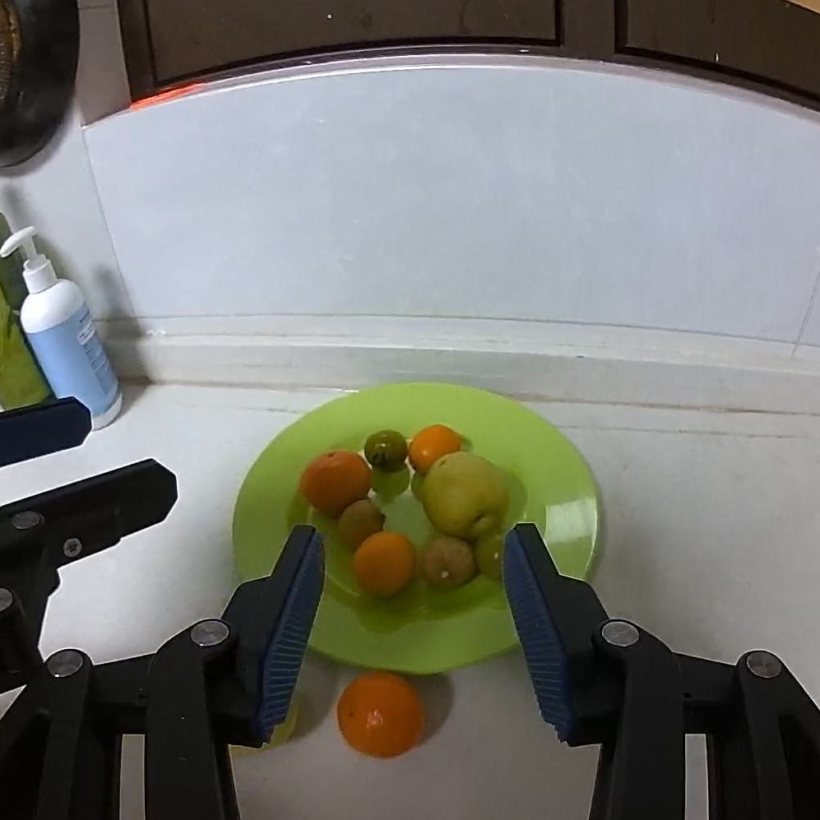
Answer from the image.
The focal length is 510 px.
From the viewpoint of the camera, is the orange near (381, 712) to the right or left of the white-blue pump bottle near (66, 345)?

right

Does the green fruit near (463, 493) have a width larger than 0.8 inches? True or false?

true

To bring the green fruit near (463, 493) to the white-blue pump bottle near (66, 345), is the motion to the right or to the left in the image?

left

